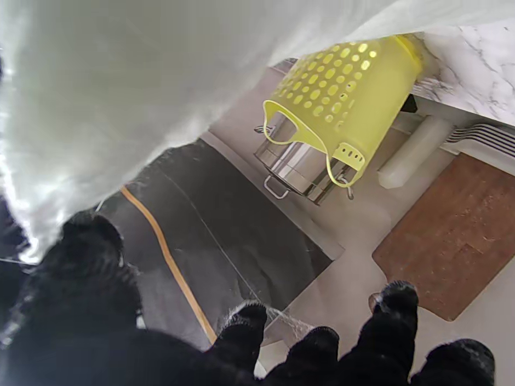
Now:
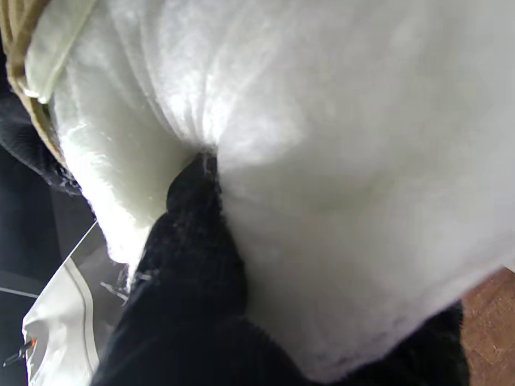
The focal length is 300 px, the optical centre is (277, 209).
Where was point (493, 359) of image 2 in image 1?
[483, 248]
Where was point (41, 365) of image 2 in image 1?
hidden
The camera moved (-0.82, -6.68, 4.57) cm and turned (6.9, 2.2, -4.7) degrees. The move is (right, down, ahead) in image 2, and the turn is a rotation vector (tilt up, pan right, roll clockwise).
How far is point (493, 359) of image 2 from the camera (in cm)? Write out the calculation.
In image 1: (483, 248)
Lens distortion: small
With the camera's turn undone = (483, 248) rotated by (-6.9, -2.2, 4.7) degrees = (466, 300)
Parallax in y = 300 - 359 = -59 px
Pixels from centre = 300 - 209 = 91 px
Depth = (focal length * move down - pixels from centre * move ahead) / parallax = (300 * (-6.68) - 91 * 4.57) / (-59) = (-2004 - 415.87) / (-59) = -2419.87 / (-59) = 41.0 cm
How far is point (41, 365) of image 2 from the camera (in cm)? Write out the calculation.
In image 1: hidden, so can't triangulate
Estimated depth ≈ 90.5 cm
